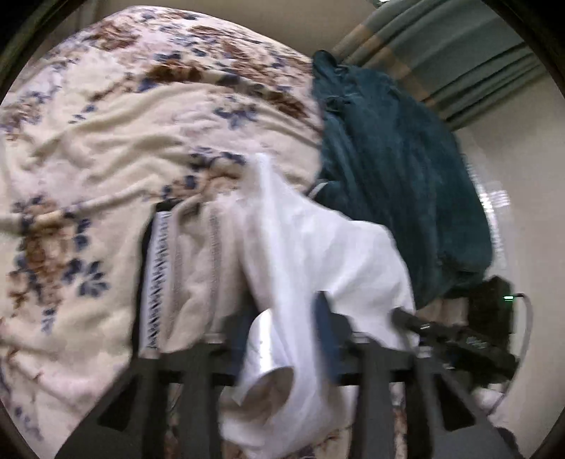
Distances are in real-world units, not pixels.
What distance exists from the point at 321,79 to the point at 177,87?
522 mm

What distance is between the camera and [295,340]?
0.092 meters

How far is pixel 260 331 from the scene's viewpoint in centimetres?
9.2

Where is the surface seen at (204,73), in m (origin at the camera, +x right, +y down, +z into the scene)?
(-0.181, -0.379, 0.368)

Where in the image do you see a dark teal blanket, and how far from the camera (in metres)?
(388, 170), 0.454 metres

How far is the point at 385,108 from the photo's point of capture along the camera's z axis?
534mm

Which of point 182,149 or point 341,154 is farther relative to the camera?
point 341,154

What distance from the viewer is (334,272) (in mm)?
161

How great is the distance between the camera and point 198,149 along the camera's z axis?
31.6cm

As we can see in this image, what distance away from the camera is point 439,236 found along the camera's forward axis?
0.433 metres

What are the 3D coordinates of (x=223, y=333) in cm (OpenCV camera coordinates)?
(-2.7, 4.4, 8.8)

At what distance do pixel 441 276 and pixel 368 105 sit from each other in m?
0.537

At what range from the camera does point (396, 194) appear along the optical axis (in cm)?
44.1

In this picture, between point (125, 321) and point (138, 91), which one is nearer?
point (125, 321)

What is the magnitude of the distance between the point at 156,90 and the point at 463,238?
79.1 cm

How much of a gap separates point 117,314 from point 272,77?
2.195 ft

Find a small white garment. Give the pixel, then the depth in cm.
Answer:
(304, 254), 14.2 cm

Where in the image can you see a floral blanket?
(106, 148)

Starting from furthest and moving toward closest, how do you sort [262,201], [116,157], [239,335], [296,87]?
[296,87]
[116,157]
[262,201]
[239,335]

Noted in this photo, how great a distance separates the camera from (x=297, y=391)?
0.084 m
